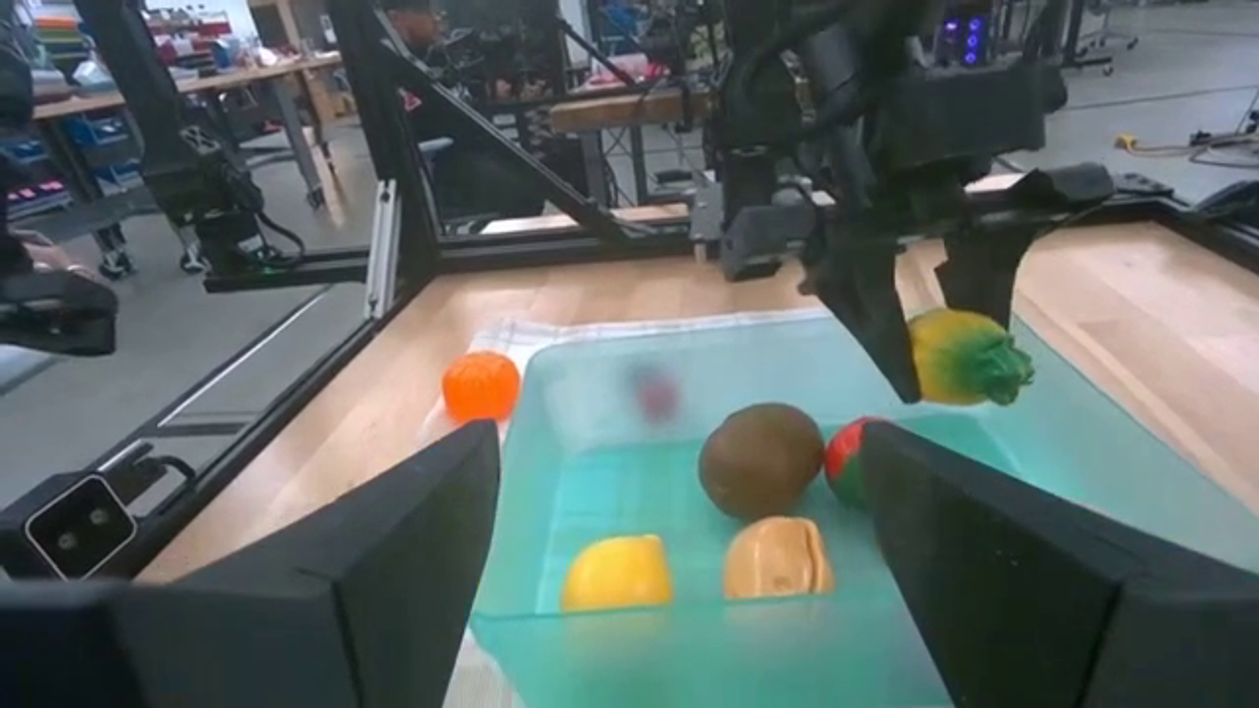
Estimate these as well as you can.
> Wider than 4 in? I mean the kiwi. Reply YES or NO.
NO.
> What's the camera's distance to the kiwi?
12 in.
